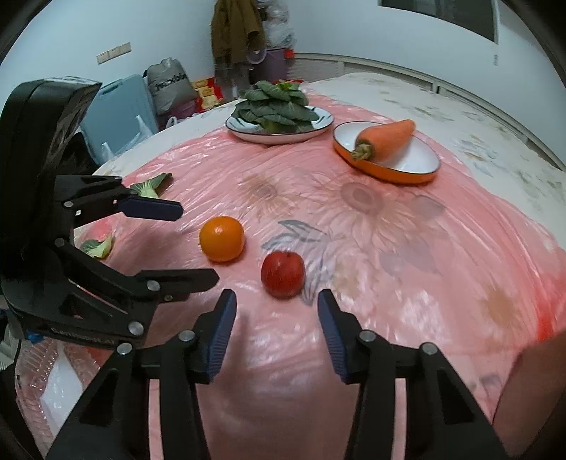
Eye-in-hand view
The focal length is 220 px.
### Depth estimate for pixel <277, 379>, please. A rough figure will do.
roughly 0.12 m

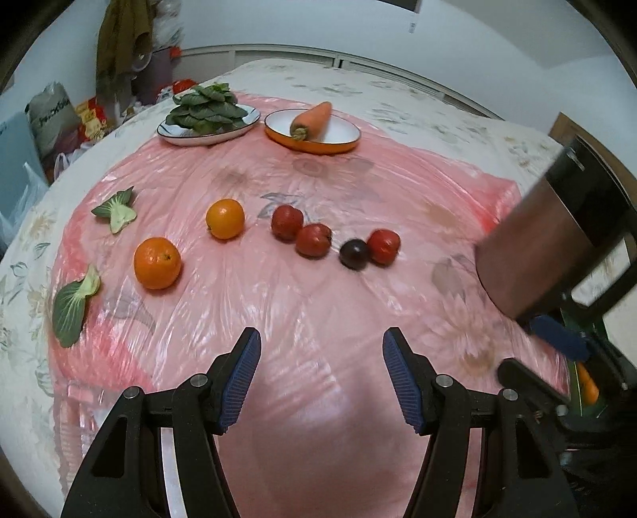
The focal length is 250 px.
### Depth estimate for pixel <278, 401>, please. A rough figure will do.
roughly 0.15 m

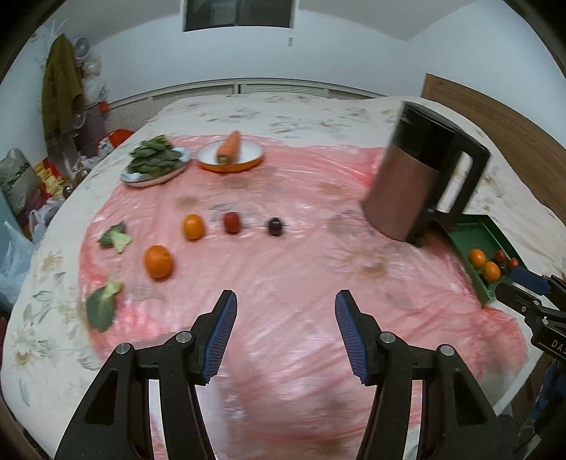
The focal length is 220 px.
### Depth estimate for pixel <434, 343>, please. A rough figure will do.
roughly 0.20 m

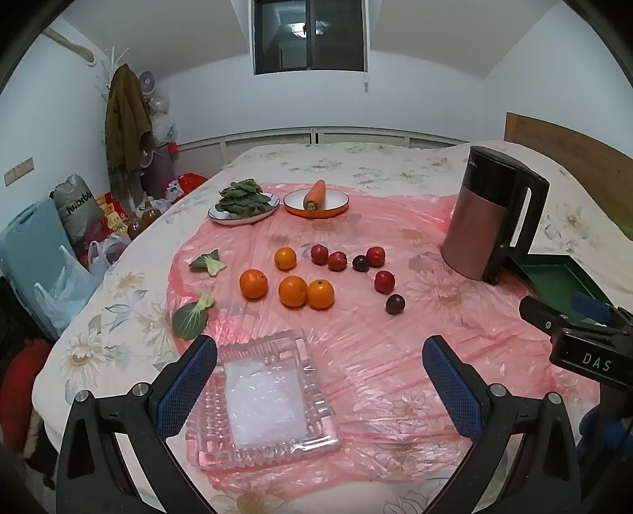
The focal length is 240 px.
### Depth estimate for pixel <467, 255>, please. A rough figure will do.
roughly 0.40 m

